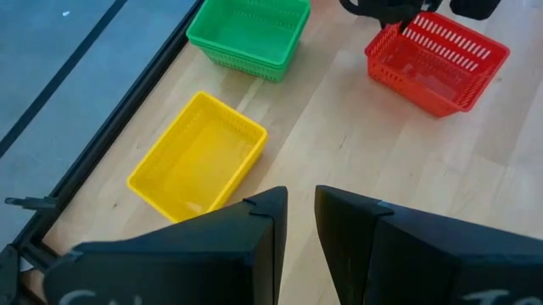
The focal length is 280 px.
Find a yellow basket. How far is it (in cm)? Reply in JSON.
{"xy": [199, 157], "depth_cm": 38.8}
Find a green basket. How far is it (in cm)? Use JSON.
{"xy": [250, 34], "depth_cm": 45.3}
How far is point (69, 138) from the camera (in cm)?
125.5
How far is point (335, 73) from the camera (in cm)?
43.5
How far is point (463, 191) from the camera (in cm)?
36.5
